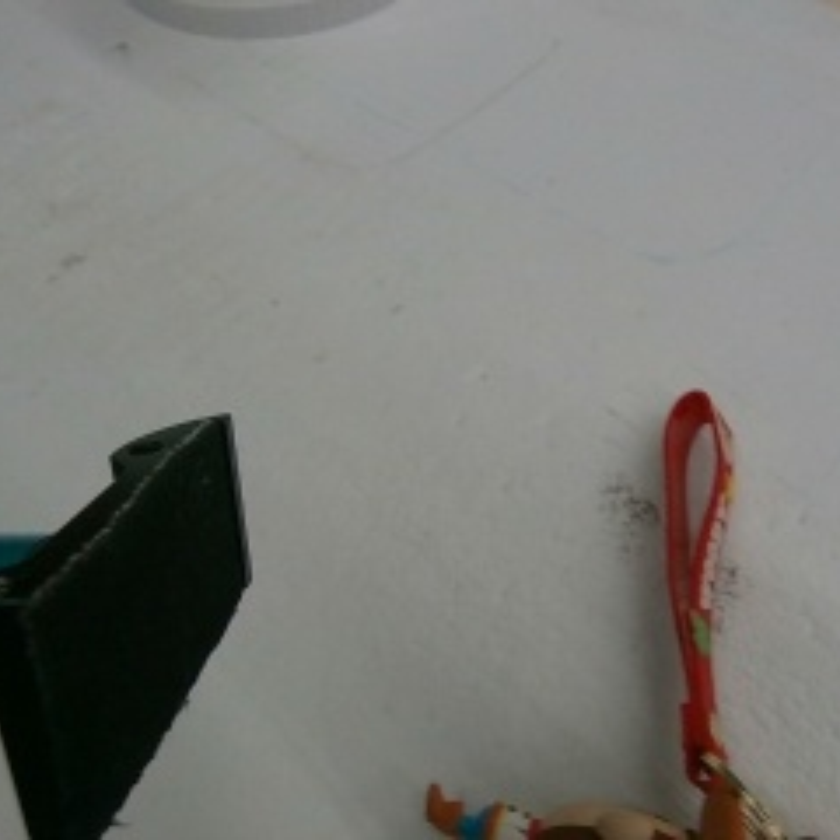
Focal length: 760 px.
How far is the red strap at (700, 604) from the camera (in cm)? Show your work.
Physical span ≈ 10.8 cm
Edges: (700, 393), (700, 785)
Span in the image = 785 − 393 = 392 px
Distance from the camera = focal length × physical span ÷ span in the image = 760 × 10.8 ÷ 392 = 20.9 cm
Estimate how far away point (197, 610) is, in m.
0.082
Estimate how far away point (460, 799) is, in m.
0.182
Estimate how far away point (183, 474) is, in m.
0.081
